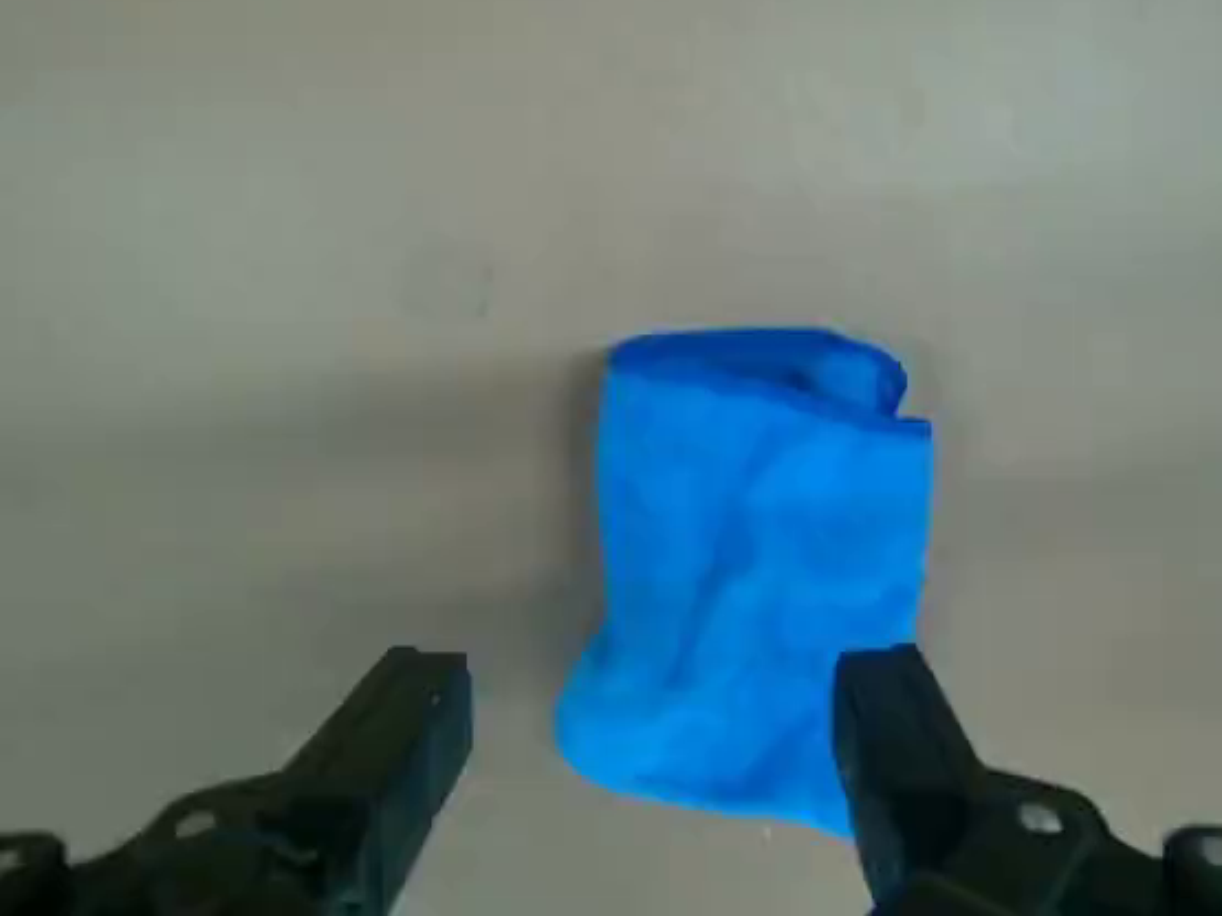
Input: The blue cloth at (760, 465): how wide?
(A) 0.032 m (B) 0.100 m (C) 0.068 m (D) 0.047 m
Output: B
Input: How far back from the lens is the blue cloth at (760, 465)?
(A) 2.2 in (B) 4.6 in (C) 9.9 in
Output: C
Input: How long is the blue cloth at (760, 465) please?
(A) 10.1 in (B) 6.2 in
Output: B
